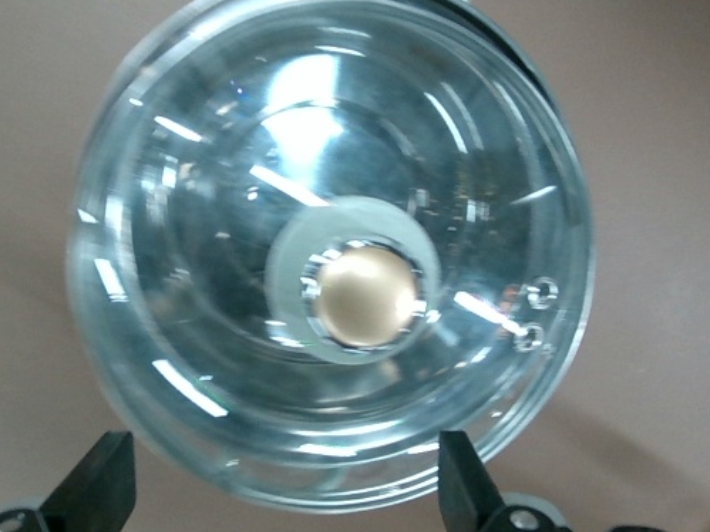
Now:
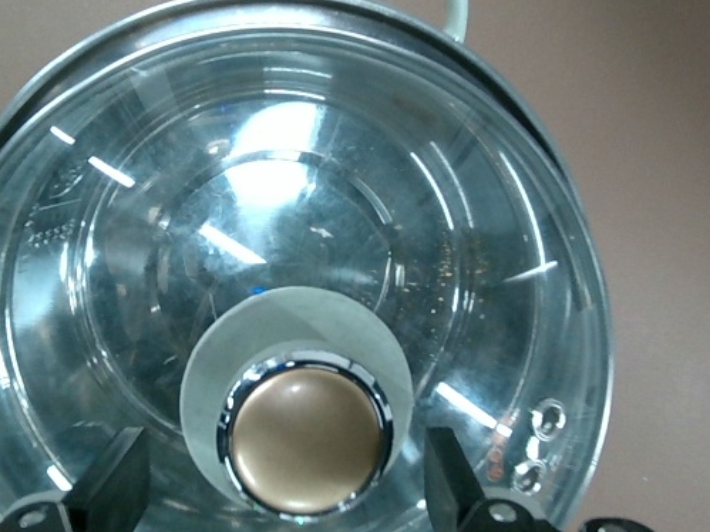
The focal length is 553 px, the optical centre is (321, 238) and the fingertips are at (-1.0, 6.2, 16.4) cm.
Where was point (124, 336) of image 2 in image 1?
[201, 259]
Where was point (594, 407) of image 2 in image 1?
[581, 285]
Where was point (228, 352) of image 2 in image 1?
[303, 244]
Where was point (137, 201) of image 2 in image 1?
[204, 152]
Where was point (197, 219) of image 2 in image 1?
[254, 161]
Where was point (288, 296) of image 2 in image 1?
[342, 202]
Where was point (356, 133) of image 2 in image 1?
[380, 80]
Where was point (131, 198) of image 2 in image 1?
[200, 150]
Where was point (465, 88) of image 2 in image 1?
[470, 38]
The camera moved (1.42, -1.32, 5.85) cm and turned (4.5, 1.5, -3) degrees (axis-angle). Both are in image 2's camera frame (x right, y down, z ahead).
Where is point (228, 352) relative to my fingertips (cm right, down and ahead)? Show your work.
Same point in image 1: (303, 244)
Lens distortion: small
Corrected for the turn = (303, 244) rotated by (-4.5, -1.5, 3) degrees = (287, 286)
Shift in y = 286 - 352 = -66 px
Pixels from centre = 286 - 238 = 48 px
Depth = (focal length · move down - pixels from centre · move ahead) / shift = (553 · (-1.32) - 48 · 5.85) / (-66) = (-729.96 - 280.8) / (-66) = -1010.76 / (-66) = 15.3 cm
Right of the camera = (x - centre x) · depth / focal length = (228 - 321) · 15.3 / 553 = -2.6 cm
Down from the camera = (y - centre y) · depth / focal length = (352 - 238) · 15.3 / 553 = 3.2 cm
From the fingertips = (right, down, depth) - fingertips = (-2.6, 3.2, 15.3) - (-1.0, 6.2, 16.4) = (-1.6, -3.0, -1.1) cm
Is that point where the fingertips would close? no
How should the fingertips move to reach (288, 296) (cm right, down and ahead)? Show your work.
Same point in image 1: (342, 202)
Lens distortion: small
Corrected for the turn = (342, 202) rotated by (-4.5, -1.5, 3) degrees = (328, 246)
Shift in y = 246 - 296 = -50 px
Pixels from centre = 246 - 238 = 8 px
Depth = (focal length · move down - pixels from centre · move ahead) / shift = (553 · (-1.32) - 8 · 5.85) / (-50) = (-729.96 - 46.8) / (-50) = -776.76 / (-50) = 15.5 cm
Right of the camera = (x - centre x) · depth / focal length = (288 - 321) · 15.5 / 553 = -0.9 cm
Down from the camera = (y - centre y) · depth / focal length = (296 - 238) · 15.5 / 553 = 1.6 cm
From the fingertips = (right, down, depth) - fingertips = (-0.9, 1.6, 15.5) - (-1.0, 6.2, 16.4) = (0.1, -4.6, -0.9) cm
Is that point where the fingertips would close? no
